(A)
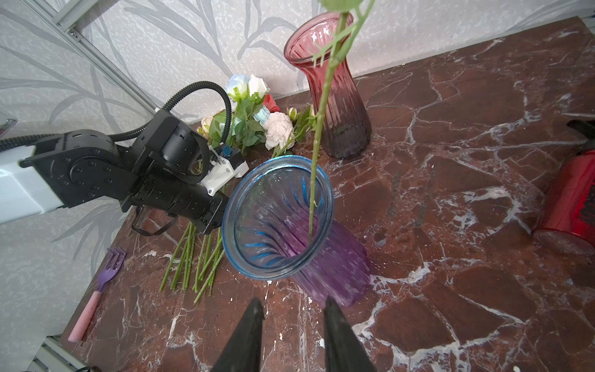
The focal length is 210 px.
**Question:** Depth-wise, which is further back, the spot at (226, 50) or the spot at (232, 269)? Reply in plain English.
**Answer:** The more distant is the spot at (226, 50).

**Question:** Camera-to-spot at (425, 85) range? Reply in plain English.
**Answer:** 44.0cm, roughly.

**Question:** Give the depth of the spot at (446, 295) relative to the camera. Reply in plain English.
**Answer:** 26.9cm, roughly.

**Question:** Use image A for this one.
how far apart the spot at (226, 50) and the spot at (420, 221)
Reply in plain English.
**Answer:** I'd say 63.0cm.

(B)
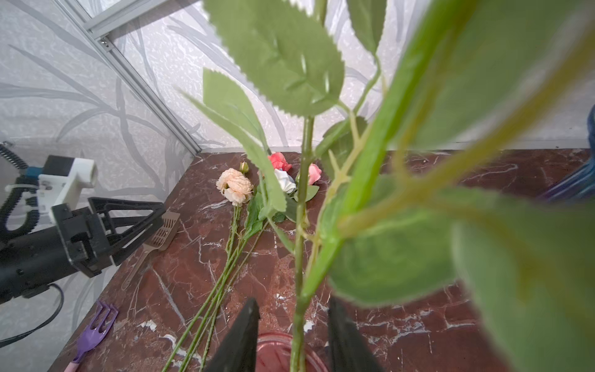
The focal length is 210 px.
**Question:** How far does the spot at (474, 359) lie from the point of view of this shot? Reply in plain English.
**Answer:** Depth: 25.9cm.

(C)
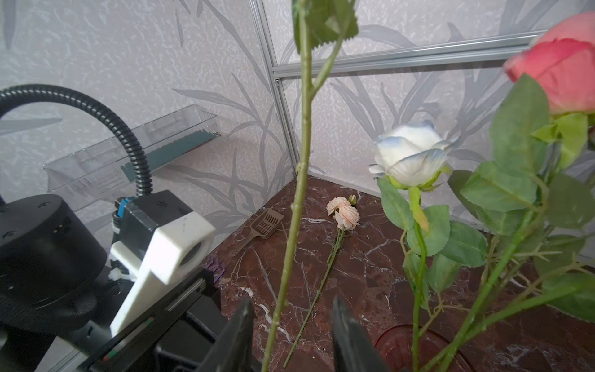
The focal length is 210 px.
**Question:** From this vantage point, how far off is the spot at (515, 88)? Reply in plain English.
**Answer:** It's roughly 13.6cm from the lens.

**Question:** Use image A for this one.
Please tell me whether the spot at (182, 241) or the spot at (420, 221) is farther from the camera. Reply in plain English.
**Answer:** The spot at (182, 241), I'd say.

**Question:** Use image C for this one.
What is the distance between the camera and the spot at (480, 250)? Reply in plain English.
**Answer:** About 17.7cm from the camera.

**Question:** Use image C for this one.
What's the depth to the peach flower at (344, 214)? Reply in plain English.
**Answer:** The camera is 61.1cm from the peach flower at (344, 214).

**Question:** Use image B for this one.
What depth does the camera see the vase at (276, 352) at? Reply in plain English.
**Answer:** It's roughly 15.7cm from the lens.

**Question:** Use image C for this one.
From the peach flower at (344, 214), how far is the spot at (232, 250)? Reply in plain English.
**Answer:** Somewhere around 37.2cm.

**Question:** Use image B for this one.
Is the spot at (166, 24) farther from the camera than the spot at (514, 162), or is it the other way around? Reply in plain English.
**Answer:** The spot at (166, 24) is more distant.

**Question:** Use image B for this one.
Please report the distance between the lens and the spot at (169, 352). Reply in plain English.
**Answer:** Somewhere near 39.2cm.

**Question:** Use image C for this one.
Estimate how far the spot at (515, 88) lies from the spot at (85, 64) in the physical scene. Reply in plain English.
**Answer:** I get 68.4cm.

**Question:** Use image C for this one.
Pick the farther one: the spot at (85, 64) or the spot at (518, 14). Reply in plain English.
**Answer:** That would be the spot at (85, 64).

